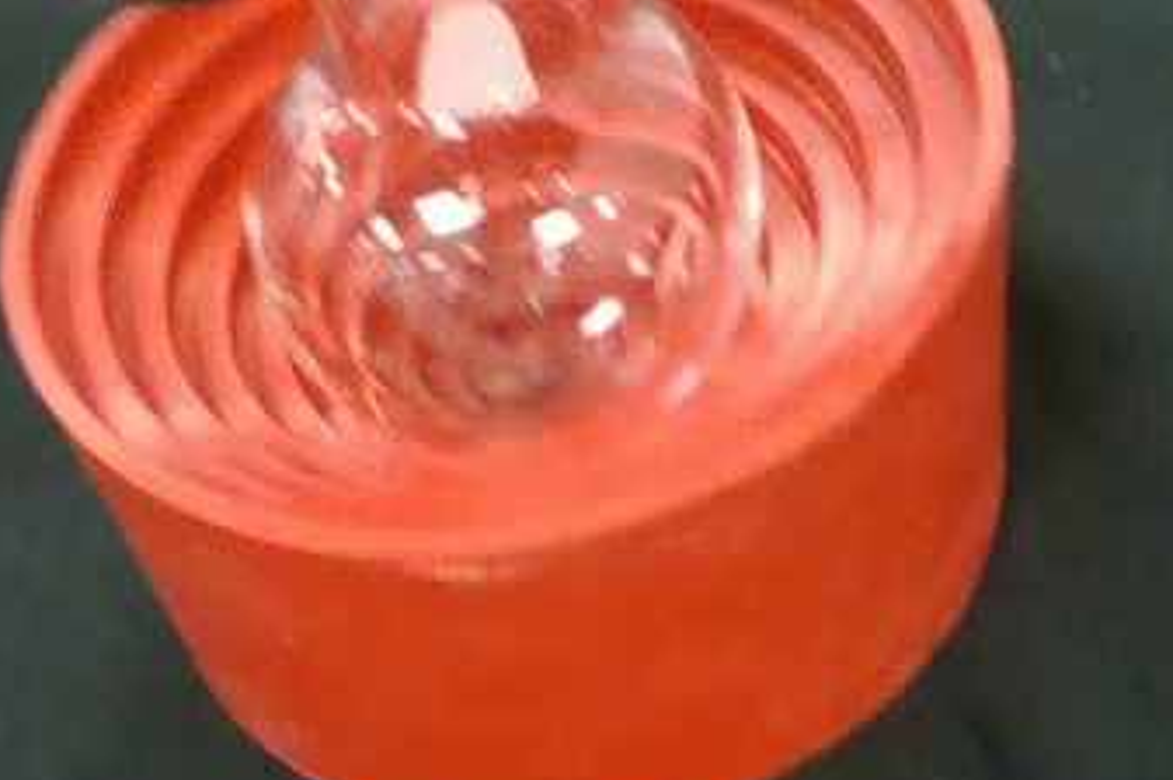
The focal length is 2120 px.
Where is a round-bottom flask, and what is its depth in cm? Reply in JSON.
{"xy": [502, 168], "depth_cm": 19.0}
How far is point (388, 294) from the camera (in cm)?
19.6
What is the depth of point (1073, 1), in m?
0.264
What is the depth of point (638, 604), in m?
0.179
